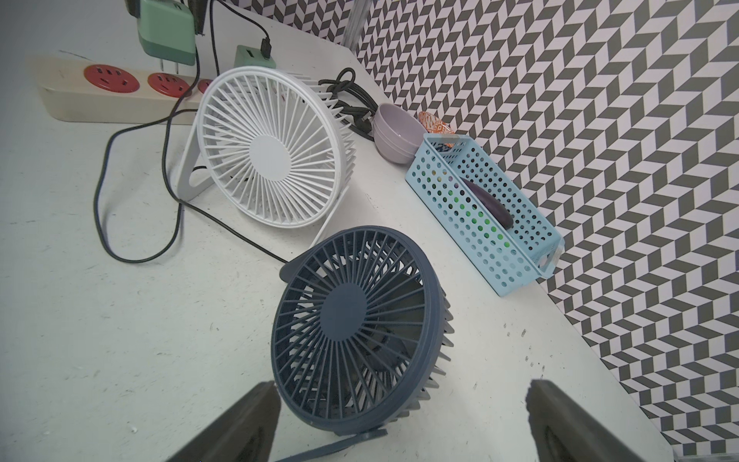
Give an estimate of the distance between the surface at (x=489, y=386) and the dark blue desk fan at pixel (x=351, y=308). Roughly is fine.
About 25 centimetres.

Straight-line distance, the green USB charger at pixel (x=166, y=29) to the white desk fan at pixel (x=267, y=147)? Roughly is fine.
About 16 centimetres.

Depth estimate for the green USB charger at pixel (x=166, y=29), please. Roughly is fine.
About 25 centimetres.

How much distance separates the camera from the surface at (x=139, y=80)? Roughly is fine.
About 27 centimetres.

What's the camera-distance offset of the white desk fan at pixel (x=267, y=147) beyond the dark blue desk fan at pixel (x=351, y=308)? Roughly is fine.
About 6 centimetres.

